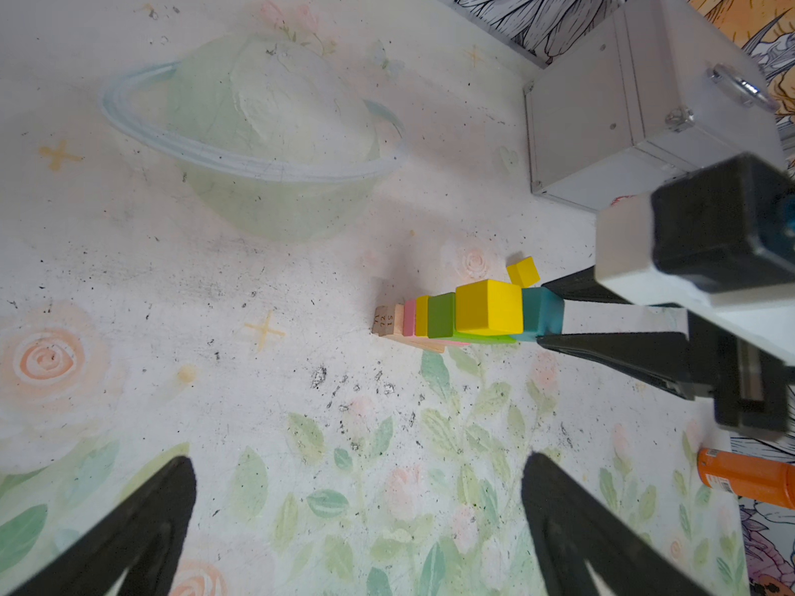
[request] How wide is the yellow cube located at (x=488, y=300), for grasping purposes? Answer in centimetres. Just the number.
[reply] 4
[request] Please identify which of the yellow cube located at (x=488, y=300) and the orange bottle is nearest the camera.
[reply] yellow cube
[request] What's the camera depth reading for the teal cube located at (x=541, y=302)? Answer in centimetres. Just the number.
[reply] 22
